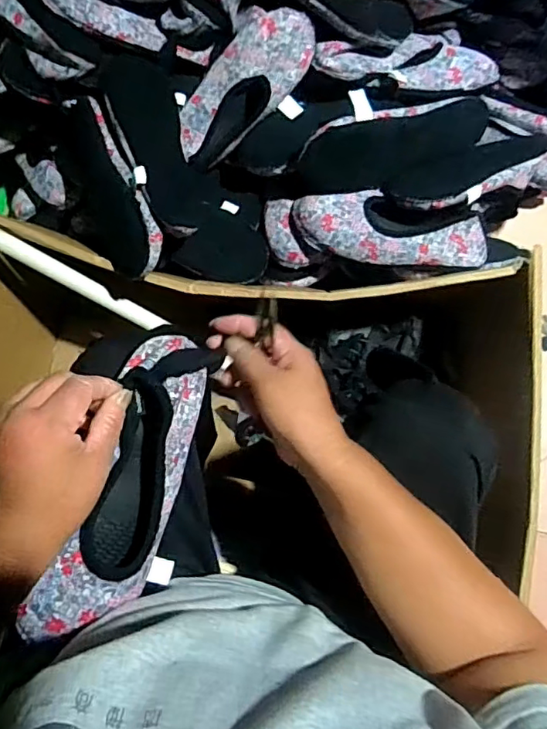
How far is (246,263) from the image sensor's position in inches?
30.02

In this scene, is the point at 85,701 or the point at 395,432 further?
the point at 395,432

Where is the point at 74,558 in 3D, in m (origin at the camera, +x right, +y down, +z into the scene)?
(-0.149, 0.145, 0.411)

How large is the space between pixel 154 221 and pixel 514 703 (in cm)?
56.2

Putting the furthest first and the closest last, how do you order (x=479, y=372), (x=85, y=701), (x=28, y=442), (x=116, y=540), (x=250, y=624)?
(x=479, y=372) → (x=116, y=540) → (x=250, y=624) → (x=28, y=442) → (x=85, y=701)

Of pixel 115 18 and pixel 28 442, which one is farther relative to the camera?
pixel 115 18

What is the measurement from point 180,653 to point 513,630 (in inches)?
9.16

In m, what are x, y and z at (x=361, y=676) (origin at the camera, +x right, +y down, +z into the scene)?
(0.055, 0.195, 0.343)

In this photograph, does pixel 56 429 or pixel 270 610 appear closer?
pixel 56 429

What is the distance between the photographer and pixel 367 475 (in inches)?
16.02

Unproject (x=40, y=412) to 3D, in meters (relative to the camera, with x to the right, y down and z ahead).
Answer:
(-0.143, 0.030, 0.338)

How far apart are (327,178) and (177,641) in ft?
1.866

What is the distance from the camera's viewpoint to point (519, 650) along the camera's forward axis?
15.24 inches

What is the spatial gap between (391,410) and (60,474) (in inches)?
10.69

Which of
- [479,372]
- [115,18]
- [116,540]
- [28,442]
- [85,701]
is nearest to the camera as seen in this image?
[85,701]

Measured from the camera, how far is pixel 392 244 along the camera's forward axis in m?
0.700

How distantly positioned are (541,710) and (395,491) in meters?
0.155

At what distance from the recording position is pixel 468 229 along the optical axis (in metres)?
0.720

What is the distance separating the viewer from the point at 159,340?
0.454m

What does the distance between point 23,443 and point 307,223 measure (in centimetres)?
47.3

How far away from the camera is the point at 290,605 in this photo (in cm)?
42.8

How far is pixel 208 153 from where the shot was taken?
73.8 centimetres

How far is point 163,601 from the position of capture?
16.62 inches
